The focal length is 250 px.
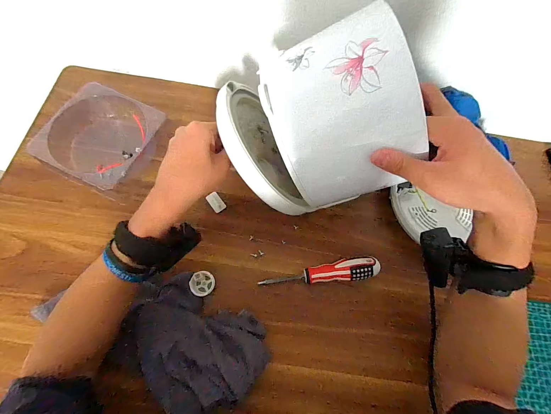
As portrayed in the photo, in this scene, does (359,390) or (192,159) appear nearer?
(192,159)

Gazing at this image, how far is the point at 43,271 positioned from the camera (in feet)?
1.285

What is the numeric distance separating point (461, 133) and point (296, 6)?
0.275 metres

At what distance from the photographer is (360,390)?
357 mm

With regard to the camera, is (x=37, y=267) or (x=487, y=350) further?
(x=37, y=267)

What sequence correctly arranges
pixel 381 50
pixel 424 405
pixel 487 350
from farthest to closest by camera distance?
pixel 424 405
pixel 487 350
pixel 381 50

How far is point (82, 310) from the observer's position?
0.979ft

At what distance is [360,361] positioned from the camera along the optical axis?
366 mm

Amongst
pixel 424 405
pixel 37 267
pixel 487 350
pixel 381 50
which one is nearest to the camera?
pixel 381 50

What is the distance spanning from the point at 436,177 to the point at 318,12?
0.278m

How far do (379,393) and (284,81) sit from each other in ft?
1.372

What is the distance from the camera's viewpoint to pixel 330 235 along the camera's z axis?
1.448ft

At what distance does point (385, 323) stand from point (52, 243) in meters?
0.527

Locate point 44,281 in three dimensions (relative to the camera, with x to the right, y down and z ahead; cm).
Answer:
(-35.5, 11.4, 39.1)

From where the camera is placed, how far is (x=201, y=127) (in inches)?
12.25

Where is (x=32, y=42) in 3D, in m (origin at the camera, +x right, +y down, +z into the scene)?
(-1.195, -0.811, 1.251)

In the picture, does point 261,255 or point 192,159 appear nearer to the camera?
point 192,159

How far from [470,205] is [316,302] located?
24.8 centimetres

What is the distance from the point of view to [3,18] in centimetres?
114.6

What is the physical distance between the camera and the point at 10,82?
1.235m

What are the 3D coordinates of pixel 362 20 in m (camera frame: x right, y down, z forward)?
(0.085, -0.182, 0.249)

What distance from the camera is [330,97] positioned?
24.7cm

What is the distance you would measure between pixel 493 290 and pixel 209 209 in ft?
1.260
